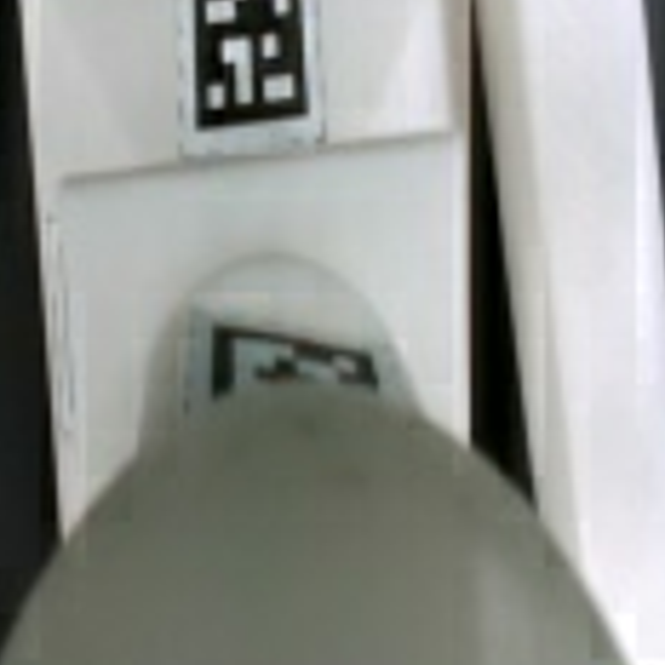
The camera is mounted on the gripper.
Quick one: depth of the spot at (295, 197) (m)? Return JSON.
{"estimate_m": 0.122}
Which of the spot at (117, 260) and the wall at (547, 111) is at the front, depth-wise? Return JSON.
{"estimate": "spot at (117, 260)"}
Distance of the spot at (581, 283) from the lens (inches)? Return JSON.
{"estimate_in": 6.4}
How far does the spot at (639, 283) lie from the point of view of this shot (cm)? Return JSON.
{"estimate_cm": 16.3}
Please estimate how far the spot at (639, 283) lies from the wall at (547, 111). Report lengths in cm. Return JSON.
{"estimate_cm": 2.4}
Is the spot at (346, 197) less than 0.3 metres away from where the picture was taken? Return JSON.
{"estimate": true}
